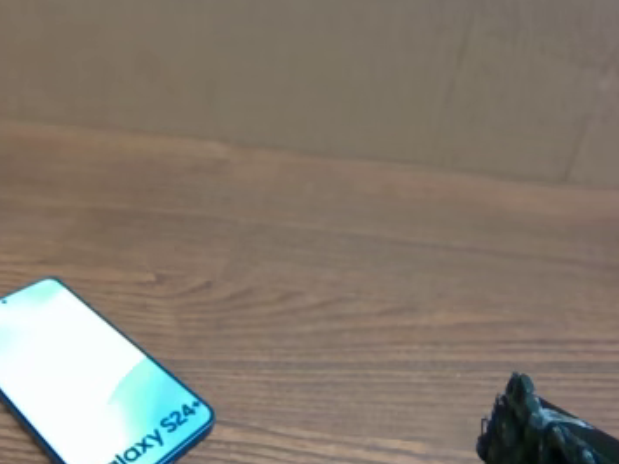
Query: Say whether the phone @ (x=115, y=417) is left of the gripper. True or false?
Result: true
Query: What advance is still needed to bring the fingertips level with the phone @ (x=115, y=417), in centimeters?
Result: 14.1 cm
